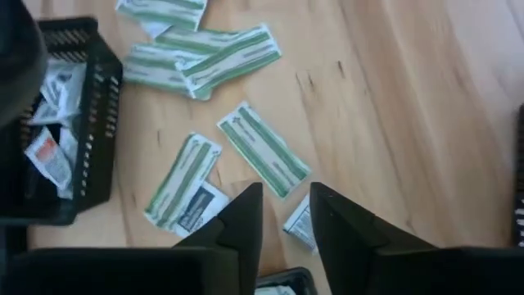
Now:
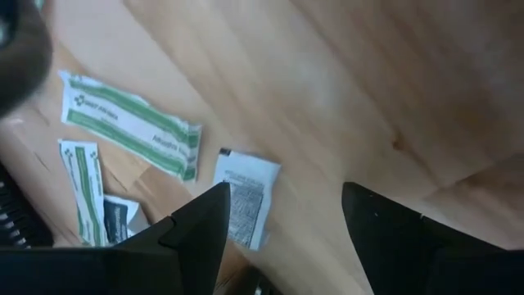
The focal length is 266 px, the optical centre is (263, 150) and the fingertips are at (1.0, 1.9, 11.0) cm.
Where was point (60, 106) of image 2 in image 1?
[221, 116]
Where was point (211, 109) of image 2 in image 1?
[322, 164]
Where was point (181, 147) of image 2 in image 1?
[289, 175]
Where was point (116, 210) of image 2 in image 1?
[202, 195]
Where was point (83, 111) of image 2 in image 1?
[233, 126]
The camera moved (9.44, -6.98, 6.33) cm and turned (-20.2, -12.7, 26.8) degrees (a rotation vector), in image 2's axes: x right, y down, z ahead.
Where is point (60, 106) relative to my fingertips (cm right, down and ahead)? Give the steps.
Same point in image 1: (221, 116)
Lens distortion: small
Corrected for the turn = (221, 116) rotated by (20.2, 12.7, -26.8) degrees = (243, 28)
Disparity in x = 243 - 60 = 183 px
Pixels from centre = 243 - 263 = -20 px
Depth = (focal length × move right - pixels from centre × move ahead) / disparity = (266 × 9.44 - (-20) × 6.33) / 183 = (2511.04 - (-126.6)) / 183 = 2637.64 / 183 = 14.4 cm
Right of the camera ≈ -11.2 cm
Down from the camera ≈ -2.4 cm
From the fingertips = (right, down, depth) - fingertips = (-11.2, -2.4, 14.4) - (1.0, 1.9, 11.0) = (-12.2, -4.3, 3.4) cm
Between the fingers? no
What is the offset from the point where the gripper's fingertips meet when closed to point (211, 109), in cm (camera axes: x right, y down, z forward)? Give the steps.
Same point in image 1: (322, 164)
Lens distortion: small
Corrected for the turn = (322, 164) rotated by (20.2, 12.7, -26.8) degrees = (369, 20)
Disparity in x = 369 - 211 = 158 px
Pixels from centre = 369 - 263 = 106 px
Depth = (focal length × move right - pixels from centre × move ahead) / disparity = (266 × 9.44 - 106 × 6.33) / 158 = (2511.04 - 670.98) / 158 = 1840.06 / 158 = 11.6 cm
Right of the camera = (x - centre x) × depth / focal length = (211 - 263) × 11.6 / 266 = -2.3 cm
Down from the camera = (y - centre y) × depth / focal length = (109 - 150) × 11.6 / 266 = -1.8 cm
From the fingertips = (right, down, depth) - fingertips = (-2.3, -1.8, 11.6) - (1.0, 1.9, 11.0) = (-3.3, -3.7, 0.6) cm
Between the fingers? no
